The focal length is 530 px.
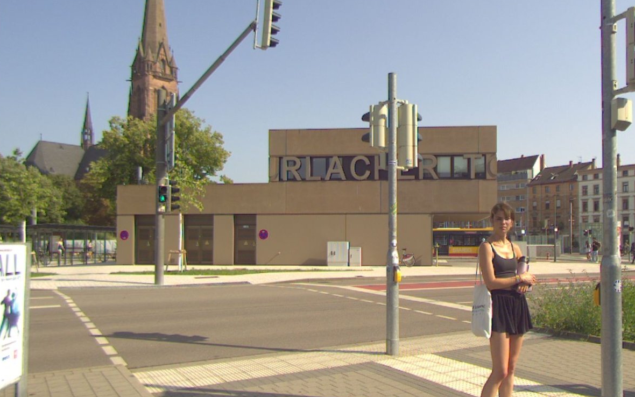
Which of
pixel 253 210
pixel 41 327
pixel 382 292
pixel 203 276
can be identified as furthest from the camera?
pixel 253 210

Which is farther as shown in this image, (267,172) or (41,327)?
(267,172)

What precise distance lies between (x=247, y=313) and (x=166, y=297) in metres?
2.94

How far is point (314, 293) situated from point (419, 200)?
678 inches

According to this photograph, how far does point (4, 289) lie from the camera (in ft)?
11.9

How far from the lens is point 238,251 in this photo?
31228mm

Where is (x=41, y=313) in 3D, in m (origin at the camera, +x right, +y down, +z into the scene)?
(-4.77, 1.95, 9.74)

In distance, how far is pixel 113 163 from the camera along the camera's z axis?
3282 inches

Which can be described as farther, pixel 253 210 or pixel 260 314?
pixel 253 210

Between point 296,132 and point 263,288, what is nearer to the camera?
point 263,288

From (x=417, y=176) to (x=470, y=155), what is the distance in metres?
3.15

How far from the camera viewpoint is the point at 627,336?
683 centimetres

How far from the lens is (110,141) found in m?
83.3

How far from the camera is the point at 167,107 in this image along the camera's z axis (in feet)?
55.6

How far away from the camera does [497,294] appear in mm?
3765

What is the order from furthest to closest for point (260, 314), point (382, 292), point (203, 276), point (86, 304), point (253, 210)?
point (253, 210) → point (203, 276) → point (86, 304) → point (260, 314) → point (382, 292)

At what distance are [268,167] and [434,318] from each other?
73.8 ft

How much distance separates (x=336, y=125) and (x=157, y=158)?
45.8 feet

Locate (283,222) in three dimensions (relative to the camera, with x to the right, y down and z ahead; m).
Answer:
(-1.87, 1.36, 30.58)

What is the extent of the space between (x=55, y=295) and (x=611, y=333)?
440 inches

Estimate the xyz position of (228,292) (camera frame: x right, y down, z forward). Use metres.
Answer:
(-2.12, 2.19, 13.03)

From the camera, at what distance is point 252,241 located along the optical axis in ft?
102

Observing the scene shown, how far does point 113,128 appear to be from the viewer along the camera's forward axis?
8144 centimetres
